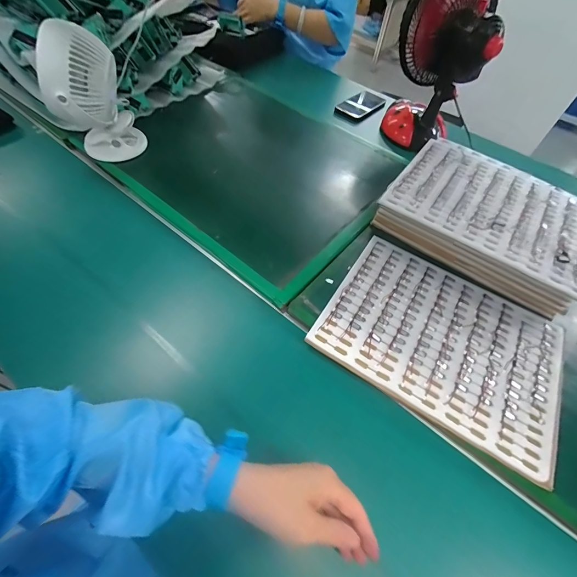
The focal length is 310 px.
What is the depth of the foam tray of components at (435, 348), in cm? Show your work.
Edges: (312, 325), (555, 468)
Real span ≈ 41.2 cm
Span in pixels = √((555 − 312)² + (468 − 325)²) = 282 px
Depth = focal length × real span ÷ span in pixels = 310 × 41.2 ÷ 282 = 45.3 cm
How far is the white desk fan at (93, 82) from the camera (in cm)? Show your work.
Edges: (54, 18), (111, 162)
Real span ≈ 26.7 cm
Span in pixels = √((111 − 54)² + (162 − 18)²) = 155 px
Depth = focal length × real span ÷ span in pixels = 310 × 26.7 ÷ 155 = 53.4 cm
